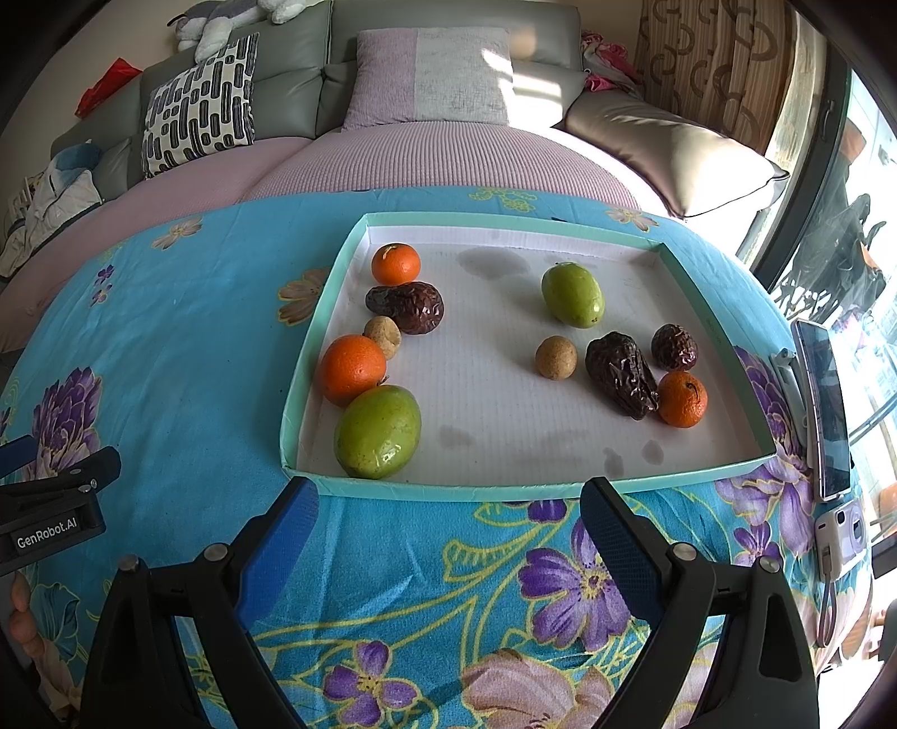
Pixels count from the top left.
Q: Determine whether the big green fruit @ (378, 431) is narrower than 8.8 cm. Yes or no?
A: yes
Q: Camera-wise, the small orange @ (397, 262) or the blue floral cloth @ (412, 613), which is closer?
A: the blue floral cloth
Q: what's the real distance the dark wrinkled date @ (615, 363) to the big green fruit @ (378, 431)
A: 13 cm
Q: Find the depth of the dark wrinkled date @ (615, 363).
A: 18 cm
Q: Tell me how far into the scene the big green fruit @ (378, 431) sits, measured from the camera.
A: 15 cm
